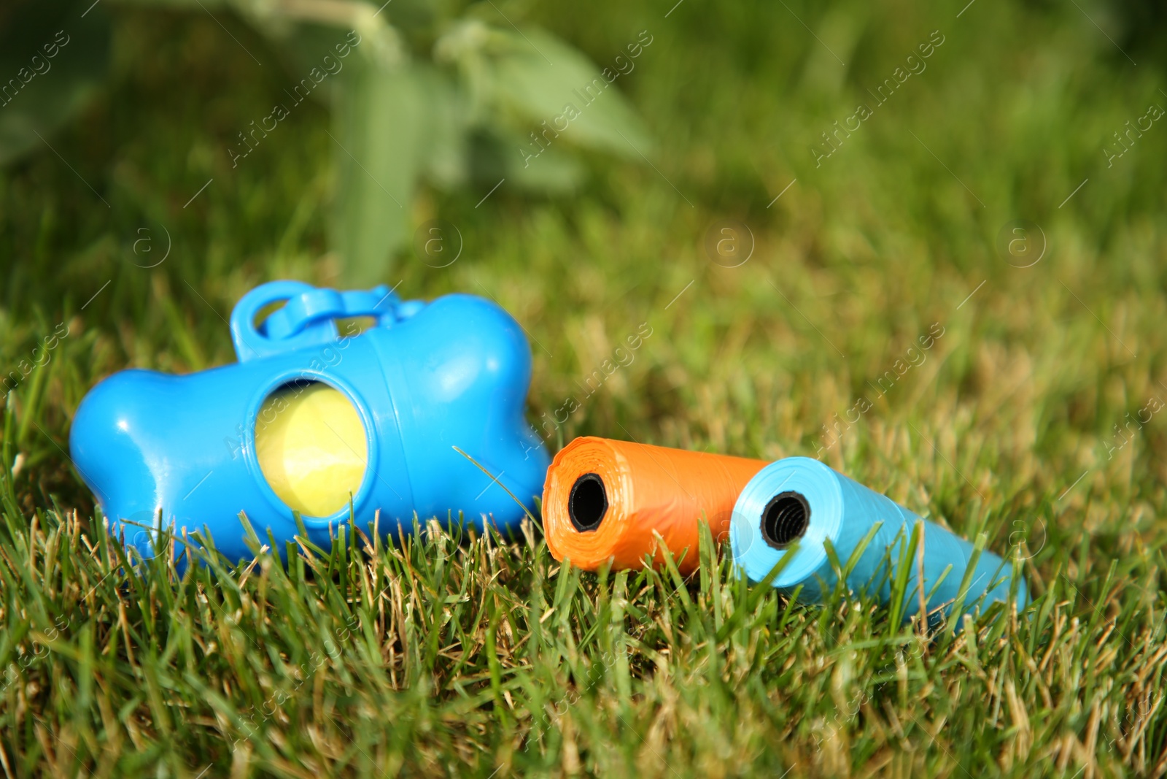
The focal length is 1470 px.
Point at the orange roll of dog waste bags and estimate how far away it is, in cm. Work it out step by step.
Location: (636, 500)
Endpoints: (543, 512), (764, 465)
Apparent size = sqrt((764 - 543)^2 + (512 - 465)^2) = 226 px
Actual size ≈ 3.9 cm
Depth = focal length * actual size / apparent size = 1470 * 3.9 / 226 = 25.4 cm
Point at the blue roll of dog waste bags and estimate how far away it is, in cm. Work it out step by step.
Location: (846, 525)
Endpoints: (734, 506), (1026, 592)
Apparent size = sqrt((1026 - 734)^2 + (592 - 506)^2) = 304 px
Actual size ≈ 5.2 cm
Depth = focal length * actual size / apparent size = 1470 * 5.2 / 304 = 25.1 cm
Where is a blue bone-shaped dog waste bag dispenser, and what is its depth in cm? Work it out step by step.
Location: (384, 390)
Endpoints: (73, 453), (528, 387)
Apparent size = sqrt((528 - 73)^2 + (453 - 387)^2) = 460 px
Actual size ≈ 8.2 cm
Depth = focal length * actual size / apparent size = 1470 * 8.2 / 460 = 26.2 cm
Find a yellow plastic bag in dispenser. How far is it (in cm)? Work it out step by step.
Location: (312, 447)
Endpoints: (295, 385), (328, 515)
Apparent size = sqrt((328 - 295)^2 + (515 - 385)^2) = 134 px
Actual size ≈ 2.4 cm
Depth = focal length * actual size / apparent size = 1470 * 2.4 / 134 = 26.3 cm
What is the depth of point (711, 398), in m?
0.332
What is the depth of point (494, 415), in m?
0.262
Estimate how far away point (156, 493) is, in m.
0.256
